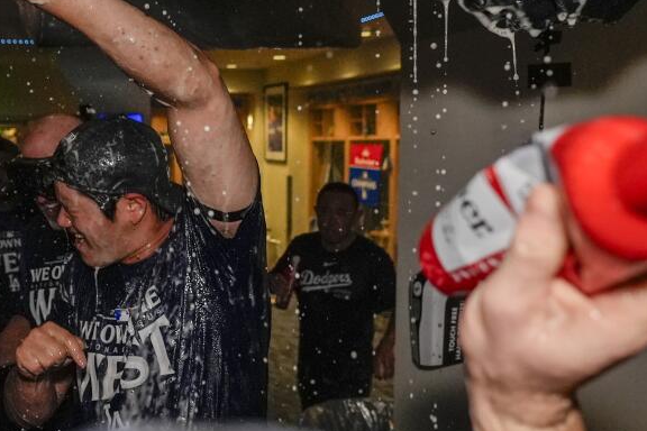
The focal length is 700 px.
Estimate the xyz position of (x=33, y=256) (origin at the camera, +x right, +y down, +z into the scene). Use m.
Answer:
(-1.39, 0.20, 3.17)

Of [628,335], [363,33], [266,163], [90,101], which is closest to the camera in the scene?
[628,335]

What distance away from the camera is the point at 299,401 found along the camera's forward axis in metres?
5.64

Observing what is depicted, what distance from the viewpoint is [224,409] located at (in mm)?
2041

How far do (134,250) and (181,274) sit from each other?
0.66ft

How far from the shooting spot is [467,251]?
0.91 metres

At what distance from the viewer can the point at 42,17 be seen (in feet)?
12.3

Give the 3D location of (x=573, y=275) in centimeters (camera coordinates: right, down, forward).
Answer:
(27, 7, 82)

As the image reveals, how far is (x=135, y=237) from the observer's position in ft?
7.06

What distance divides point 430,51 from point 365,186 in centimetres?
893

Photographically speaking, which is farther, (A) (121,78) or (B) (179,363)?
(A) (121,78)

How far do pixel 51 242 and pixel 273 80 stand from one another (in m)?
10.8

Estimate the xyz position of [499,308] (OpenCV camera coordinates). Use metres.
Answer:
(0.20, 0.11, 0.85)

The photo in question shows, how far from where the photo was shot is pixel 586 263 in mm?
768

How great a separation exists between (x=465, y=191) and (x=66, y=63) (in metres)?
4.51

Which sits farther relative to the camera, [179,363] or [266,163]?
[266,163]

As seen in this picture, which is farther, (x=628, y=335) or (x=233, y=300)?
(x=233, y=300)

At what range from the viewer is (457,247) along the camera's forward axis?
917 mm

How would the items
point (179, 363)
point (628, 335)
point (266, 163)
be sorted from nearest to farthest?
1. point (628, 335)
2. point (179, 363)
3. point (266, 163)

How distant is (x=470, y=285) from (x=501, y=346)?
102 millimetres

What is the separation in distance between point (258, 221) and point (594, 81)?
1.16 meters

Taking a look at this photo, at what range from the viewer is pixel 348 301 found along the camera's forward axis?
4.85 m

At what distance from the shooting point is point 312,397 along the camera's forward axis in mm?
5050
